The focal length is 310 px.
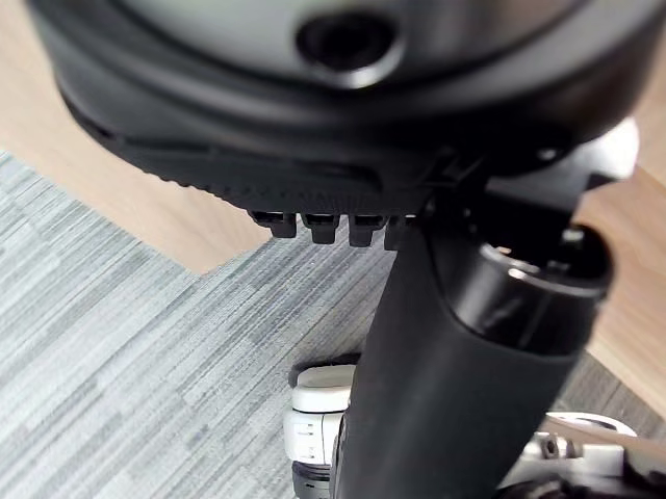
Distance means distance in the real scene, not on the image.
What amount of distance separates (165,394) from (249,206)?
0.625 meters

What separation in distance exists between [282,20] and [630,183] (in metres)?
0.760

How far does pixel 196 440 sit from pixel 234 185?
25.19 inches

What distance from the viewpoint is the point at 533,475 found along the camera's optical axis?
9.7cm

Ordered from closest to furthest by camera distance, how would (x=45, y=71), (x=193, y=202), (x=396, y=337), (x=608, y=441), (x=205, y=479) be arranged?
(x=396, y=337)
(x=608, y=441)
(x=45, y=71)
(x=193, y=202)
(x=205, y=479)

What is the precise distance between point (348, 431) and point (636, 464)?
0.093 m

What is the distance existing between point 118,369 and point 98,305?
12.8 centimetres

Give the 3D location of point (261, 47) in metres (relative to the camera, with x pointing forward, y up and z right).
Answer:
(0.040, 0.029, -0.011)

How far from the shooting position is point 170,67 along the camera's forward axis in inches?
1.63

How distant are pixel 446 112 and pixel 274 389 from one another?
61.0 centimetres

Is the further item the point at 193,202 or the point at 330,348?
the point at 330,348

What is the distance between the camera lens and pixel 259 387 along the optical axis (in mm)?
580

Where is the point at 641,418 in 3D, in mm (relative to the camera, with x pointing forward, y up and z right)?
(578, -287, 557)

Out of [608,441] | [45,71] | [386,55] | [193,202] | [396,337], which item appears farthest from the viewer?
[193,202]

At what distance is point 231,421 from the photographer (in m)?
0.565

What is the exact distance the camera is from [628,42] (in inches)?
1.51

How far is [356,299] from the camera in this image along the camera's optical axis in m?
0.620

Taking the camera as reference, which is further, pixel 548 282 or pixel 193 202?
pixel 193 202

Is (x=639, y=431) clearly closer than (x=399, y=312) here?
No

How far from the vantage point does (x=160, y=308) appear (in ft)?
1.953

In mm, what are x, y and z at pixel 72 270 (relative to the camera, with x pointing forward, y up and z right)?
(597, -7, -531)

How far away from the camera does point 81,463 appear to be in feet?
1.753

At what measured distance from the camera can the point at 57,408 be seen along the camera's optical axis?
0.548m
